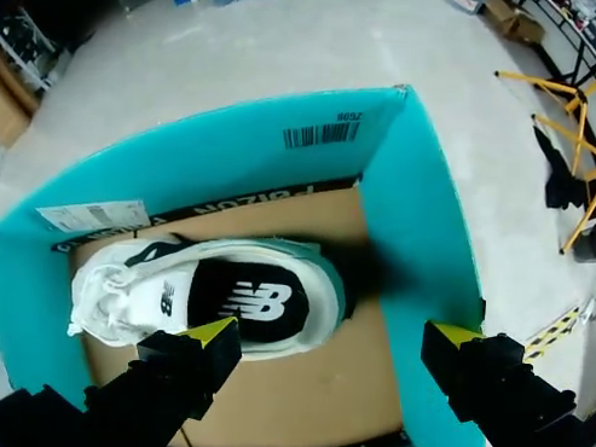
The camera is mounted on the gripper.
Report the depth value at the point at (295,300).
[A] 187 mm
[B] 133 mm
A
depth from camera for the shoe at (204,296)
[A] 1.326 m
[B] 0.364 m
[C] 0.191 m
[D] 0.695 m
C
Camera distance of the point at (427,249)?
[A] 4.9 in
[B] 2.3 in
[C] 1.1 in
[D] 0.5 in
A
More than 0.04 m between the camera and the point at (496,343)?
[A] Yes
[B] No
A
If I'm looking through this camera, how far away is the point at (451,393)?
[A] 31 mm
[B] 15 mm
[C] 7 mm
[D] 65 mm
D
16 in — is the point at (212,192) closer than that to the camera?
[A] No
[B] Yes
B
